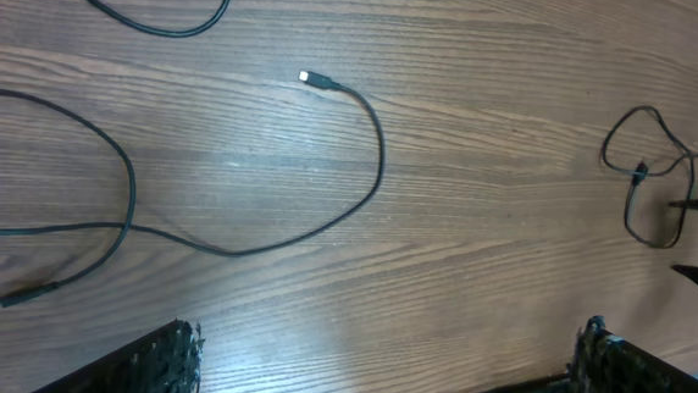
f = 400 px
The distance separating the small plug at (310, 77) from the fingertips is 34.8 cm.
